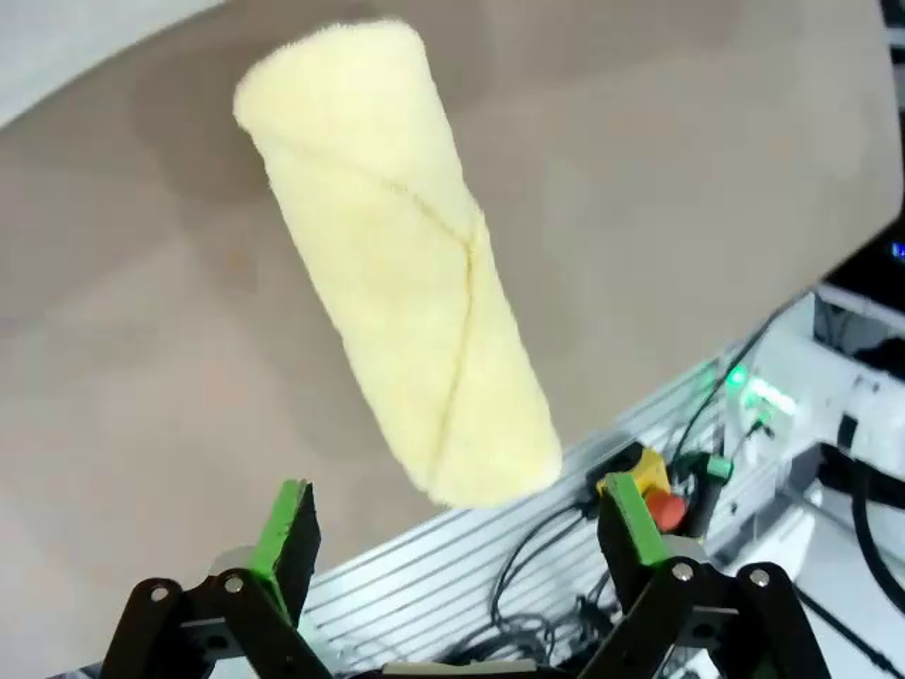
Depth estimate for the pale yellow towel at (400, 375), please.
Roughly 20.8 cm from the viewpoint.
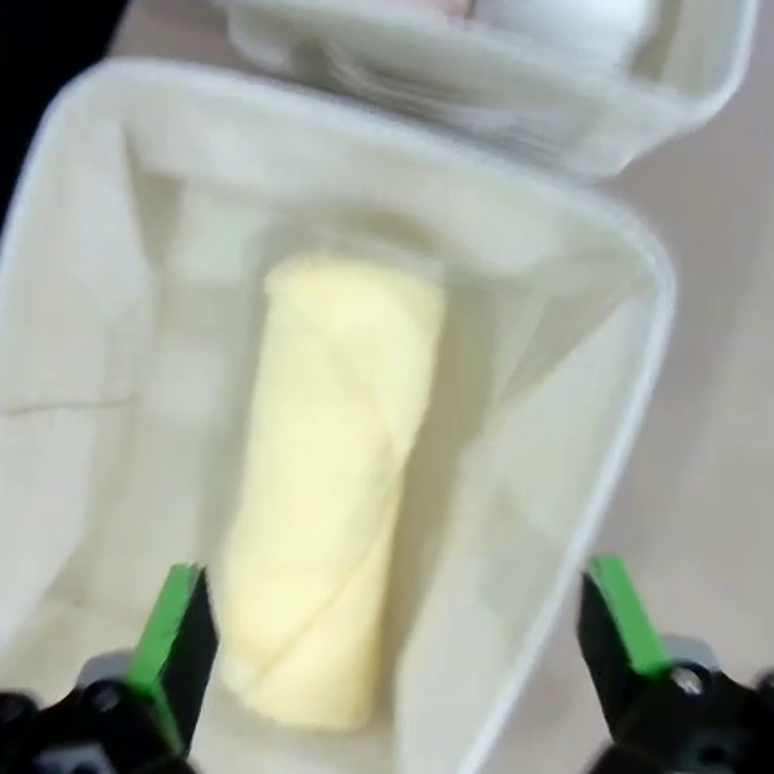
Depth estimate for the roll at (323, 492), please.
Roughly 27.1 cm from the viewpoint.
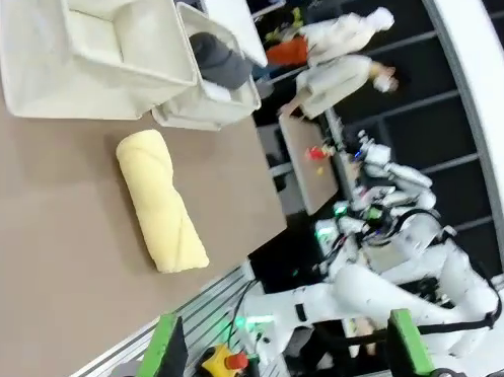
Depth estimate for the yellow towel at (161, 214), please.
Roughly 50.8 cm from the viewpoint.
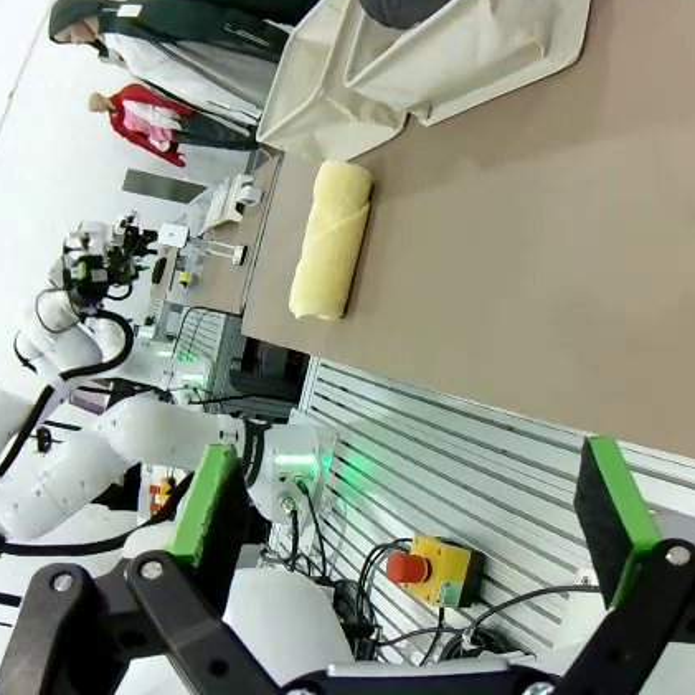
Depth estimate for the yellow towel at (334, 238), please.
Roughly 78.5 cm from the viewpoint.
